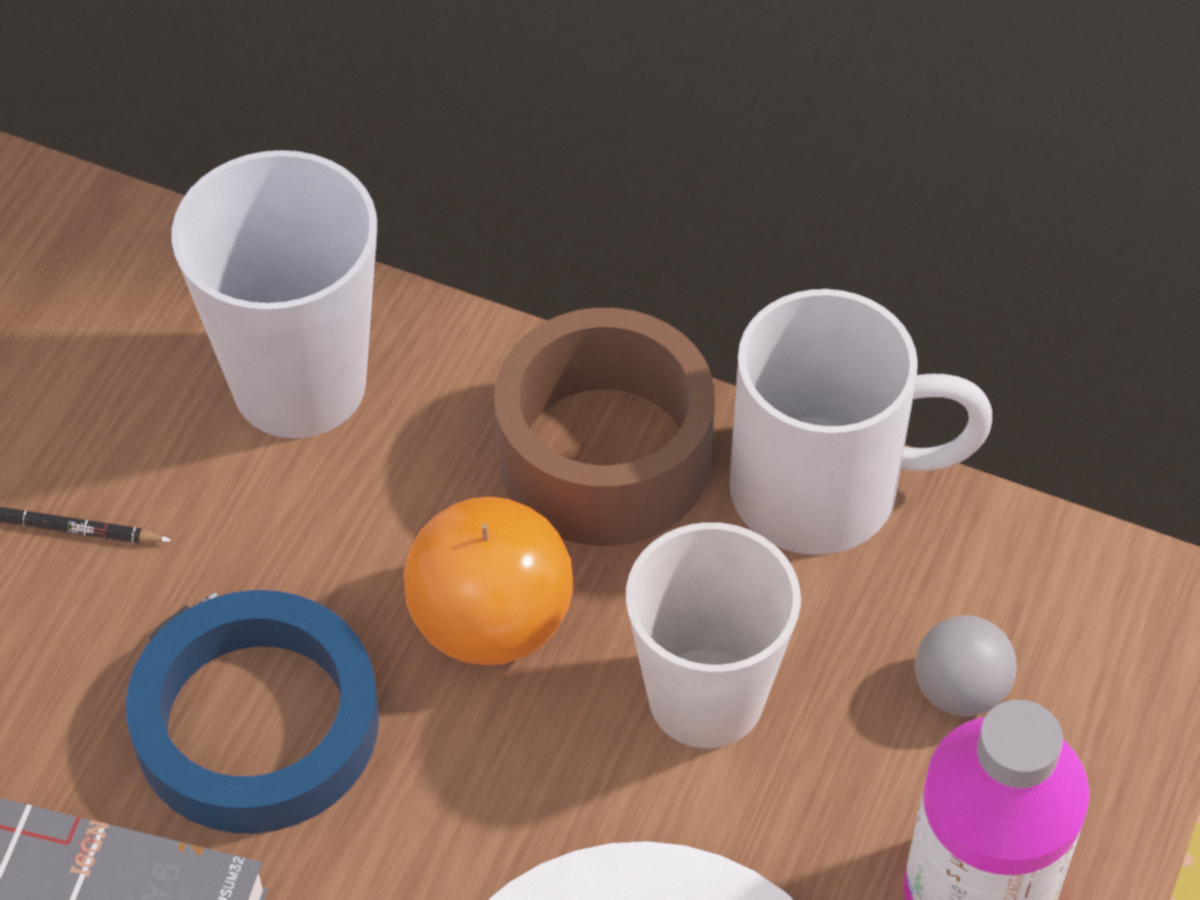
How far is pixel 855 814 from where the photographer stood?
1087 millimetres

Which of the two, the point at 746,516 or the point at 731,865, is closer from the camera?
the point at 731,865

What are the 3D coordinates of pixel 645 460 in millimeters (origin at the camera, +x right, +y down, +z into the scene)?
(20, 5, 1132)

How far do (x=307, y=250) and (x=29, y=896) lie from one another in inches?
12.68

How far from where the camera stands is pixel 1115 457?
1.553m

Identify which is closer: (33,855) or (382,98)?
(33,855)

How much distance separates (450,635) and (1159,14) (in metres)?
0.478

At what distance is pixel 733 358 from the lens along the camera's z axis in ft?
5.364

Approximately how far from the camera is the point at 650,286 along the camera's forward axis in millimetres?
1612

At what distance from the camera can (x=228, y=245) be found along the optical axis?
1.169m

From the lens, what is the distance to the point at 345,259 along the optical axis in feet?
3.860

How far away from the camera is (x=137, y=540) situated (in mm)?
1159

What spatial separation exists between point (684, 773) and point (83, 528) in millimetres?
292

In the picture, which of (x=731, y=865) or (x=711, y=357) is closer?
(x=731, y=865)

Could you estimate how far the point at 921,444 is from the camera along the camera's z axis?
63.92 inches

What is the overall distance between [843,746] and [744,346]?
17.6 cm

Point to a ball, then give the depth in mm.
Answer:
(965,665), 1082 mm

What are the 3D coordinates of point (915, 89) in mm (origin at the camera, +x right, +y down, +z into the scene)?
(168, -191, 1378)
